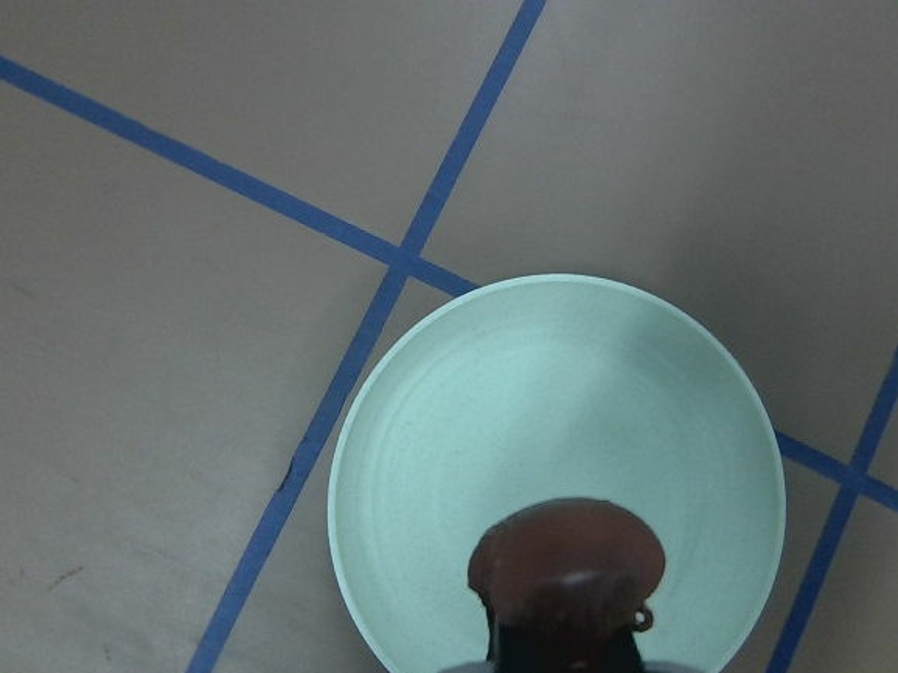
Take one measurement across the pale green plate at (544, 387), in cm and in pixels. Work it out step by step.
Physical size ≈ 19.6 cm
Edges: (329, 498), (780, 462)
Apparent size = √((780 − 329)² + (498 − 462)²) = 452 px
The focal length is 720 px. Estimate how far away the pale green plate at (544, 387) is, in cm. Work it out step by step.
Distance from the camera = focal length × physical size / apparent size = 720 × 19.6 / 452 = 31.2 cm
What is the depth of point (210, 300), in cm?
32.3
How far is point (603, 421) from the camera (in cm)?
33.5
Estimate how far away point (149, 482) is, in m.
0.315
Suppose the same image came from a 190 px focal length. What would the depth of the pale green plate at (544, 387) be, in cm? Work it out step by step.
Distance from the camera = focal length × physical size / apparent size = 190 × 19.6 / 452 = 8.2 cm
